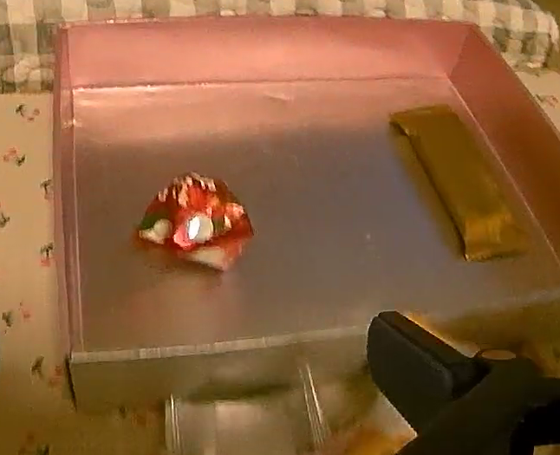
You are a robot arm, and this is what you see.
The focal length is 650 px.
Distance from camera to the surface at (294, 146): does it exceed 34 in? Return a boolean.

false

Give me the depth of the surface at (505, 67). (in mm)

360

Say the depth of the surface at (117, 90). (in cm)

35

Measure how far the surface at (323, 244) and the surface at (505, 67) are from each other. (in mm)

161

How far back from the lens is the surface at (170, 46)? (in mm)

345

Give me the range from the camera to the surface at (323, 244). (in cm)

31

